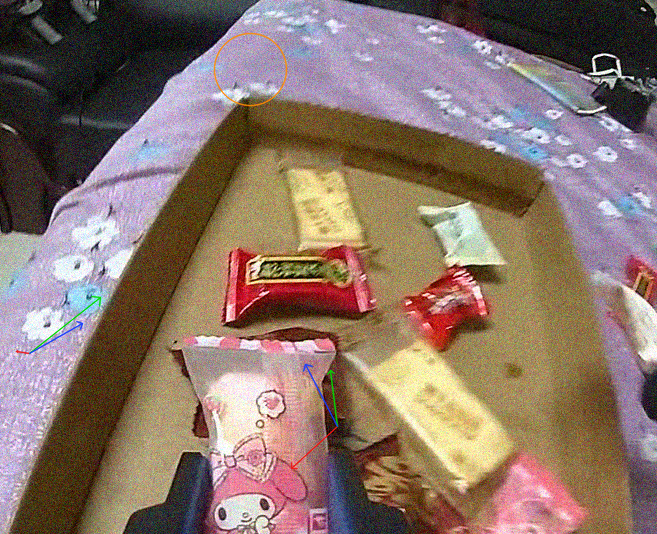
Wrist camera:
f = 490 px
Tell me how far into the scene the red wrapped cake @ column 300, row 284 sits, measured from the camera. Looks like 21.2 cm.
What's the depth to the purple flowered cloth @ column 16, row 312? I'd say 19.0 cm.
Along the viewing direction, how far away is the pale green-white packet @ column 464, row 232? It's about 26.2 cm away.
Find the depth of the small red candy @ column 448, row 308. Approximately 22.6 cm.
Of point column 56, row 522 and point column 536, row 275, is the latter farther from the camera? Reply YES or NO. YES.
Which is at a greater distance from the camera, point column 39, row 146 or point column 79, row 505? Probably point column 39, row 146.
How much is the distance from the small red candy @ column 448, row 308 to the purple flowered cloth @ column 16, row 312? They're about 20.0 cm apart.
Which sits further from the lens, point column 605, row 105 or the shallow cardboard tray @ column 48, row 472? Point column 605, row 105 is the more distant one.
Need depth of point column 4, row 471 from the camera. About 14.0 cm.
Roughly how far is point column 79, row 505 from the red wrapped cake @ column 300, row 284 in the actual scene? Best guess: 12.7 cm.
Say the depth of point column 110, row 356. Its depth is about 16.5 cm.
